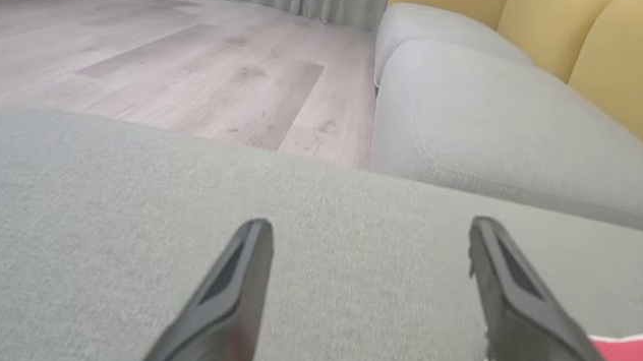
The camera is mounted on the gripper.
Tell me the distance from the viewpoint to the spot at pixel (44, 224).
1. 34.2 cm
2. 16.3 cm
Answer:
1.
I want to know how far the spot at pixel (635, 219) is from the camera.
1. 67.9 cm
2. 122.5 cm
3. 37.7 cm
Answer:
1.
depth check: the spot at pixel (622, 97) vs the spot at pixel (395, 106), which is farther
1. the spot at pixel (622, 97)
2. the spot at pixel (395, 106)
Answer:
1.
Work out how far the spot at pixel (309, 324) is from the camera's viewpoint.
1. 29.1 cm
2. 57.9 cm
Answer:
1.
Would you say the spot at pixel (301, 344) or the spot at pixel (352, 140) is farther from the camera?
1. the spot at pixel (301, 344)
2. the spot at pixel (352, 140)
Answer:
2.
